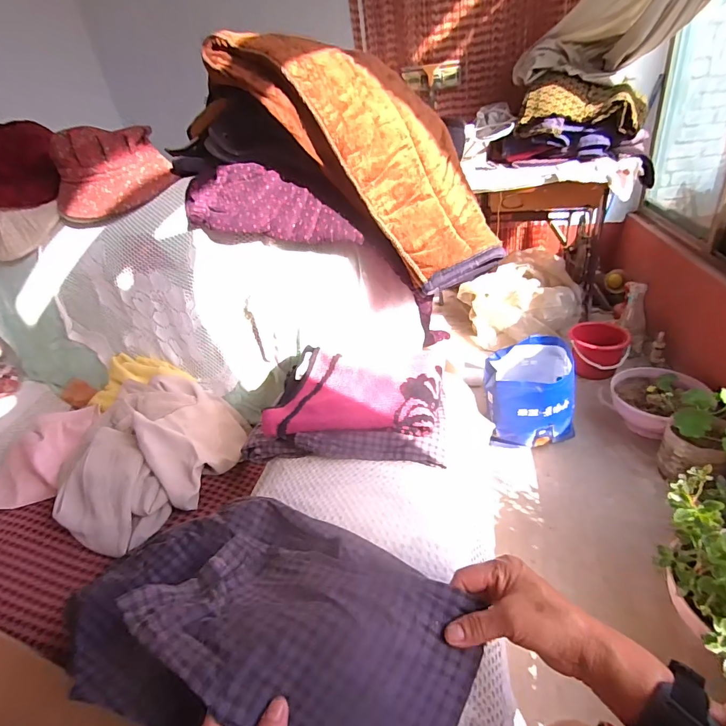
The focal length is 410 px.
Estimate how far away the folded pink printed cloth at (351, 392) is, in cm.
65.7
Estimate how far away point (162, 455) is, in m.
0.696
